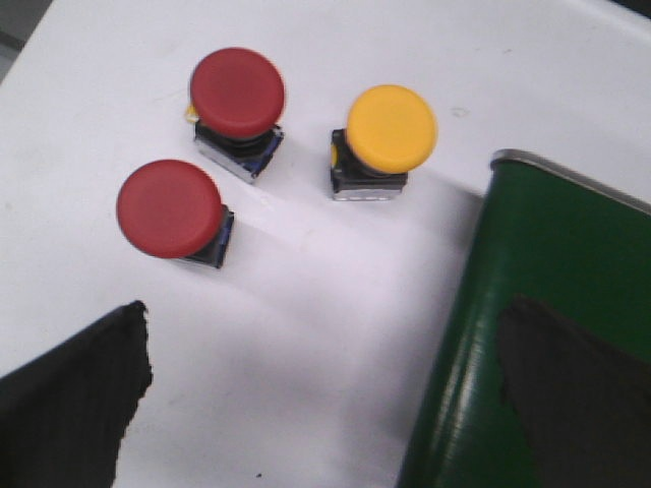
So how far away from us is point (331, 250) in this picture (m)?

0.266 meters

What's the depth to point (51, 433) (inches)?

2.7 inches

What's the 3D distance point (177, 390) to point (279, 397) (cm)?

4.9 centimeters

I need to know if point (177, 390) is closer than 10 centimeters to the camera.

no

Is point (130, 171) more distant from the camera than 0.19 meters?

yes

